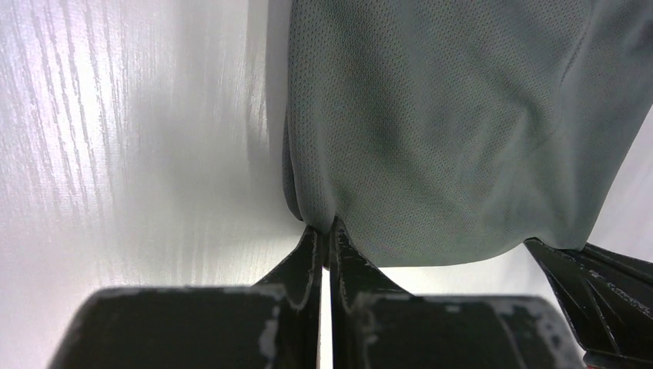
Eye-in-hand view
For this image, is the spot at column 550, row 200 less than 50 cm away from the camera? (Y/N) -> Y
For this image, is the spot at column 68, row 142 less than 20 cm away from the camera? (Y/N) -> Y
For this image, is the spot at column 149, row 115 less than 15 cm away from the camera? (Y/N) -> Y
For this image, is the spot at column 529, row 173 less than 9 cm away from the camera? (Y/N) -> N
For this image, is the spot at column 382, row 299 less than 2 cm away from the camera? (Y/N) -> N
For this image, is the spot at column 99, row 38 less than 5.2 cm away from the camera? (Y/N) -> N
